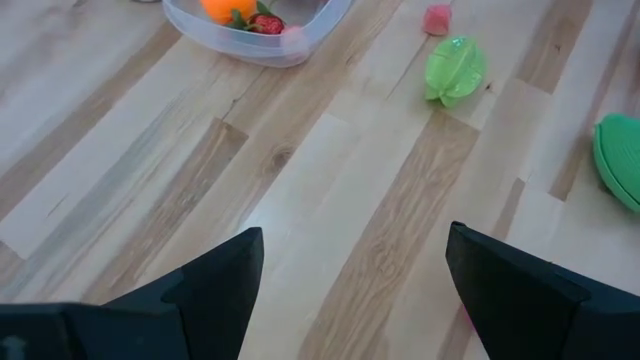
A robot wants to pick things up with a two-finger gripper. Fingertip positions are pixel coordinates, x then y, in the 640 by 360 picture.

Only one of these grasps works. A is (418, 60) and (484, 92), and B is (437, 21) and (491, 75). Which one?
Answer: A

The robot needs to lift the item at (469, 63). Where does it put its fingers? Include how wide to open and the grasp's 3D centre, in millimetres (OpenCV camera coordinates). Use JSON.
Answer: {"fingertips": [[416, 62], [482, 97]], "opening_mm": 70, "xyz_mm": [119, -98, 305]}

